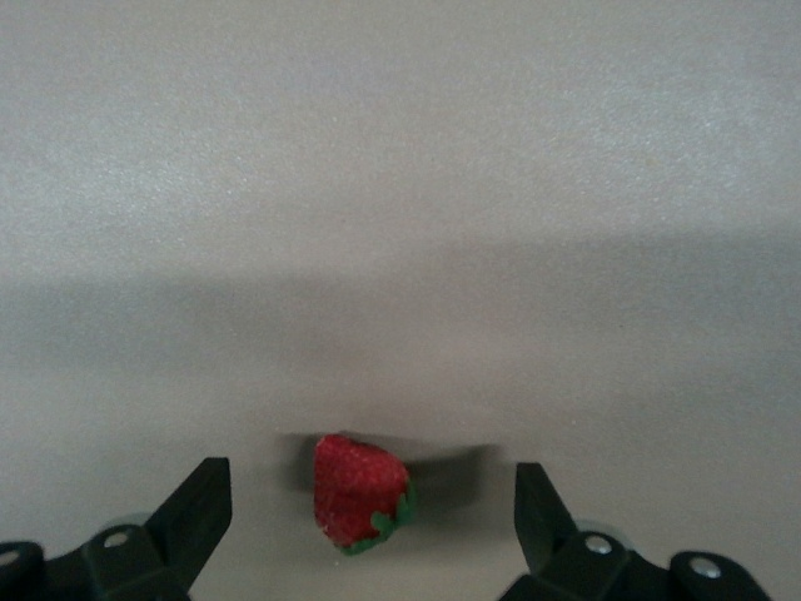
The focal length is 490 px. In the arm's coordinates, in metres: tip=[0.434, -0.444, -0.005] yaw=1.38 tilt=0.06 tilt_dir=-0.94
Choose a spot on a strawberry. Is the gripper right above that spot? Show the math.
Strawberry: at (363, 485)
Spot straight below the gripper: (374, 489)
Gap right in the picture ≈ -0.002 m
Gap up in the picture ≈ 0.011 m
Picture right, in the arm's axes = (cos(yaw), sin(yaw)) = (cos(1.38), sin(1.38)) = (0.190, 0.982)
Picture up, in the arm's axes = (-sin(yaw), cos(yaw)) = (-0.982, 0.190)
Move = gap right × picture right + gap up × picture up = -0.002 × (0.190, 0.982) + 0.011 × (-0.982, 0.190) = (-0.011, 0.000) m
New position = tip + move = (0.434, -0.444) + (-0.011, 0.000) = (0.423, -0.444) m
Length of the move = √((-0.011)² + 0.000²) = 0.011 m
Lined up (within 0.02 m)? 0.011 < 0.02, so yes
